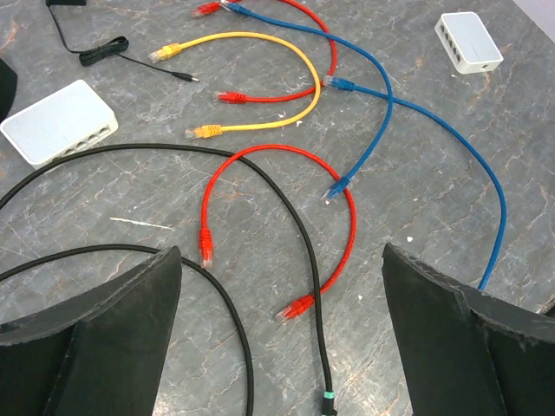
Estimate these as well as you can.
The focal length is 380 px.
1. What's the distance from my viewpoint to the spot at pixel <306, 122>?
About 19.4 in.
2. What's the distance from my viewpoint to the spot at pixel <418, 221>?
About 18.1 in.
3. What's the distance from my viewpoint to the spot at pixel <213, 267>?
About 16.0 in.
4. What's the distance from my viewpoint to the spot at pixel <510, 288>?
About 17.4 in.
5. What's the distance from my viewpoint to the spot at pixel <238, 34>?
About 20.9 in.
